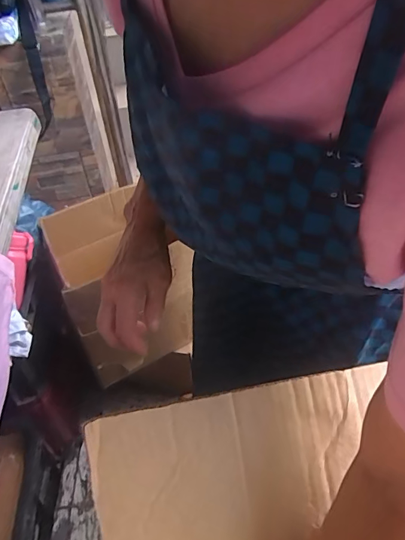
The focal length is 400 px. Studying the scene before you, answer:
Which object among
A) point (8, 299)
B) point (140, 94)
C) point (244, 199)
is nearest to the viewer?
point (244, 199)

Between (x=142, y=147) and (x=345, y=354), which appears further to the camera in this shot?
(x=345, y=354)

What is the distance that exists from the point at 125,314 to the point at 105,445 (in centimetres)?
11.9

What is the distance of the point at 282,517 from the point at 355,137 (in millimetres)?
314

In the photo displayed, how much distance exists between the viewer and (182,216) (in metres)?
0.297

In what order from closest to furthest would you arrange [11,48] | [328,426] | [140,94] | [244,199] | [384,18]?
[384,18], [244,199], [140,94], [328,426], [11,48]

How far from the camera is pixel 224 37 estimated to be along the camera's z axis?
0.564 ft

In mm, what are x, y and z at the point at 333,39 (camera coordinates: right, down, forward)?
(46, -81, 136)

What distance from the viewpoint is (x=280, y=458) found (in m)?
0.339

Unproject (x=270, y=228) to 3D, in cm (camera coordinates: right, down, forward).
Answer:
(3.4, -2.1, 20.2)

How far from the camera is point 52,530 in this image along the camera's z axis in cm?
82.8

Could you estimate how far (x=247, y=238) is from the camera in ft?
0.712

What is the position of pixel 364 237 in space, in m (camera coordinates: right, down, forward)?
(0.066, -0.014, 0.167)

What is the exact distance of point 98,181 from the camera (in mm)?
1179

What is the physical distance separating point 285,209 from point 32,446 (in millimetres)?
832

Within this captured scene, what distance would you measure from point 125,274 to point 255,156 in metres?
0.238

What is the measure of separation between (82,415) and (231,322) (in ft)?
2.699

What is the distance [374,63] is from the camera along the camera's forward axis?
12.7cm

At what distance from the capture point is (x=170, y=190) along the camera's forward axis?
0.298 meters

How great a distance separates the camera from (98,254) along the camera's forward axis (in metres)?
1.005

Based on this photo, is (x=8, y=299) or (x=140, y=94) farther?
(x=8, y=299)

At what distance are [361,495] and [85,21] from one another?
3.571ft

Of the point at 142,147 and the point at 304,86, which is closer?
the point at 304,86
